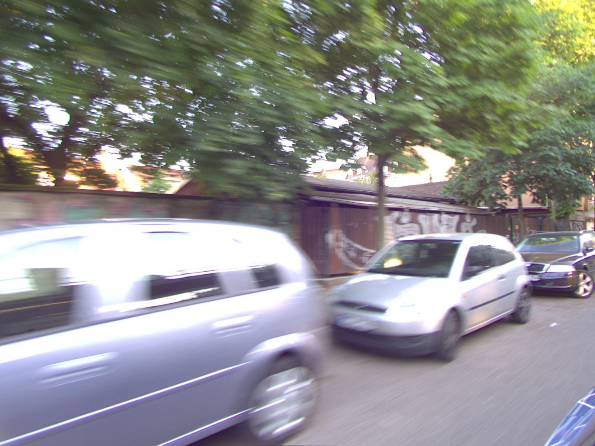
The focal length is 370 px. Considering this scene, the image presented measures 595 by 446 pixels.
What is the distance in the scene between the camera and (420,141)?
791cm

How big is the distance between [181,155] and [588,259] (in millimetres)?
8830

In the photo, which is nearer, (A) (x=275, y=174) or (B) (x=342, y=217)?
(A) (x=275, y=174)

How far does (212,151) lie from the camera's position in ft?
17.6

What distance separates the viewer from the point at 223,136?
16.2 ft

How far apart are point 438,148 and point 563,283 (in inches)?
164

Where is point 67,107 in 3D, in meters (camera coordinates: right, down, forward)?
(-3.05, -1.47, 4.84)

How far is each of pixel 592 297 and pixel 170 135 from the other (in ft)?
29.0

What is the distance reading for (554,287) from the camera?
26.5 feet

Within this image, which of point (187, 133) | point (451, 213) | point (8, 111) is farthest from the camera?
point (451, 213)

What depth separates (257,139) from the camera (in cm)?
571

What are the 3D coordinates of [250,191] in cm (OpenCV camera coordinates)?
(-75, -49, 590)

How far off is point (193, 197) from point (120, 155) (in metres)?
6.74

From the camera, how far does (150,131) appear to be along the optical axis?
5.26m

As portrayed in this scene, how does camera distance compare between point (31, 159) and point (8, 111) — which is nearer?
point (8, 111)

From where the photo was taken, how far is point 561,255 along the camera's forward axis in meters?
8.27

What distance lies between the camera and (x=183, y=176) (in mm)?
5457

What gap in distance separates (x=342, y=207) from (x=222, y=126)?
508 centimetres

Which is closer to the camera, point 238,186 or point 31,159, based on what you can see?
point 238,186

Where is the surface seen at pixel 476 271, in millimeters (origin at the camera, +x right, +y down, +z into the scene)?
(2304, 607, 4802)

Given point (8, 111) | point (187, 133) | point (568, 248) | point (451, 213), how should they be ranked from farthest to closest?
point (451, 213)
point (568, 248)
point (8, 111)
point (187, 133)

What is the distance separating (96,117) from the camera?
493 centimetres

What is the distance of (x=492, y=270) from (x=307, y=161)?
3307 mm
